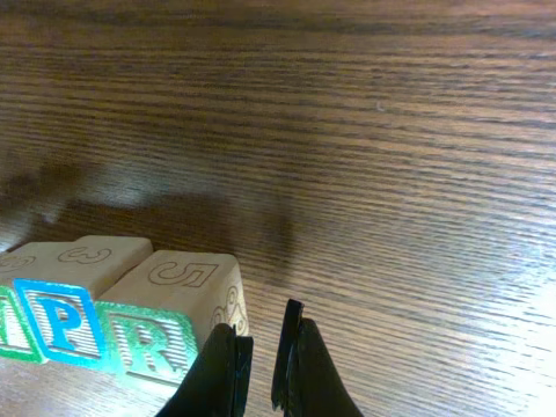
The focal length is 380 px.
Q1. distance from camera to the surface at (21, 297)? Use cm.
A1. 10.6 cm

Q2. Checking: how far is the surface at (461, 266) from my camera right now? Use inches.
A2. 3.8 in

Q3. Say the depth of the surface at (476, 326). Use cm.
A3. 10.2 cm

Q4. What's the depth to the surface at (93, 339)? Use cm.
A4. 10.2 cm

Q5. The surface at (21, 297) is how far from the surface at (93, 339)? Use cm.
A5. 2.7 cm

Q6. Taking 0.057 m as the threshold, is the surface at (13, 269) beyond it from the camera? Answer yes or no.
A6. yes

